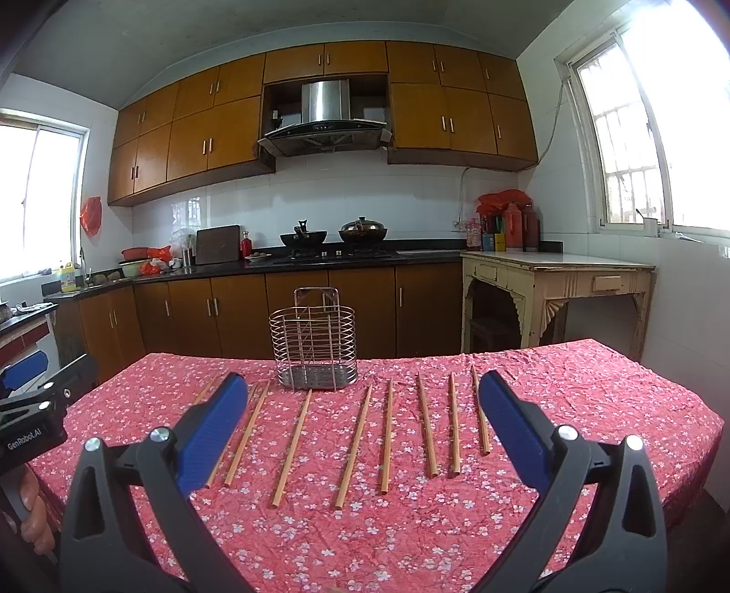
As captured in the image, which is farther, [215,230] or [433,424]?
[215,230]

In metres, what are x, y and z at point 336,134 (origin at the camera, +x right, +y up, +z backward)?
(-0.170, 1.025, -1.545)

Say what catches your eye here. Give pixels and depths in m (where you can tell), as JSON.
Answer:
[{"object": "crinkled red floral tablecloth", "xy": [365, 524], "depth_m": 0.195}, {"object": "shiny metal wire utensil holder", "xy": [313, 348]}]

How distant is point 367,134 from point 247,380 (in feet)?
5.40

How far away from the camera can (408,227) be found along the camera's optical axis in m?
2.01

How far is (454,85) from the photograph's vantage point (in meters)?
1.46

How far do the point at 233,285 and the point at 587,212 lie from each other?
2.13 m

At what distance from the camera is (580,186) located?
3.934 feet

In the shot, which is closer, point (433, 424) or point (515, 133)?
point (433, 424)

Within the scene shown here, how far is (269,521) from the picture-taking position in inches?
7.53

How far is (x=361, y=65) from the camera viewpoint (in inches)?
56.28

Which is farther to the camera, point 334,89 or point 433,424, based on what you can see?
point 334,89

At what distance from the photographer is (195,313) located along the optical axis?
154.8cm

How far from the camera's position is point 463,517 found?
0.622 ft

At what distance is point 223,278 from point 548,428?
1699 millimetres

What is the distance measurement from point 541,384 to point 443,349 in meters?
1.24

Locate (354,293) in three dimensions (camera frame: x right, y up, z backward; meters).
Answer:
(-0.053, 0.020, -1.542)

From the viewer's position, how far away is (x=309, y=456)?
0.29m
